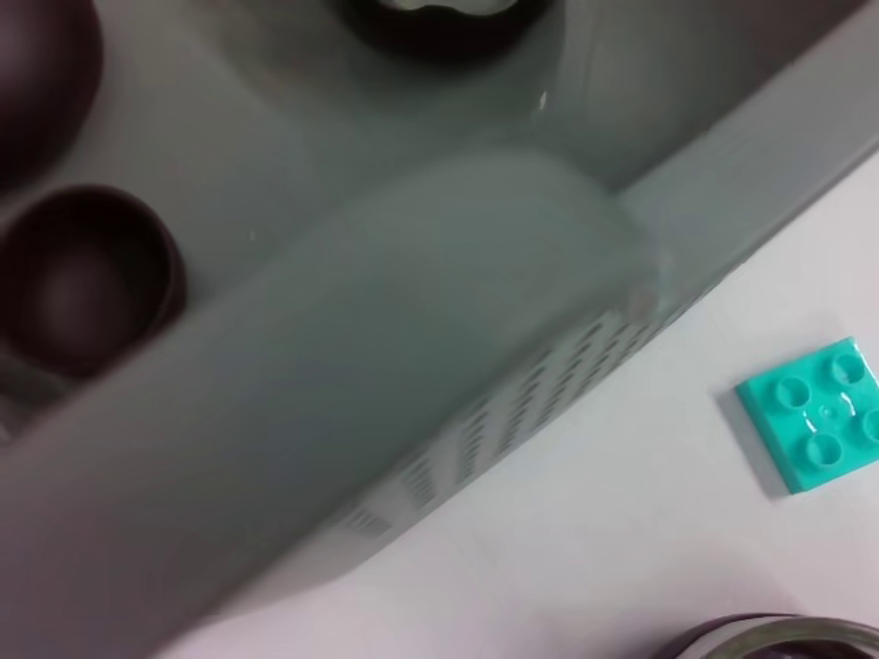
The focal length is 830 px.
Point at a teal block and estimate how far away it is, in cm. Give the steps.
Location: (813, 405)
Opposite edges: (795, 361), (845, 473)
Size in the image = sqrt((845 - 795)^2 + (473 - 361)^2) = 123 px
True size: about 3.0 cm
Depth = focal length * true size / size in the image = 830 * 3.0 / 123 = 20.2 cm
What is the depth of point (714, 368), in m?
0.23
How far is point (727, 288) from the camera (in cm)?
23.2
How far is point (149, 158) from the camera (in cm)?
24.7
